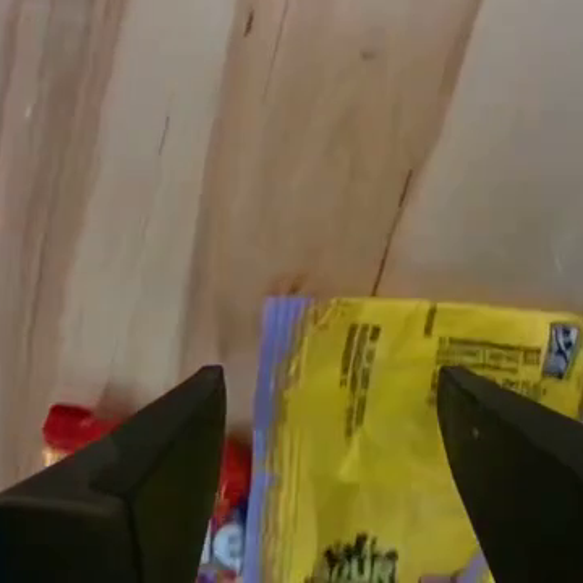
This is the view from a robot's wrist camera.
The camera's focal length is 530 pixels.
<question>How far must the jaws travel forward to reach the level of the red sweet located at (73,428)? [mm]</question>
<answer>Approx. 6 mm.</answer>
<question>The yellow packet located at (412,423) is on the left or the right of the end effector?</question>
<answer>The yellow packet located at (412,423)? right.</answer>
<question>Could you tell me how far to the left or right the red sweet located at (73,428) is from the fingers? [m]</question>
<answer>Should be 0.059 m to the left.</answer>
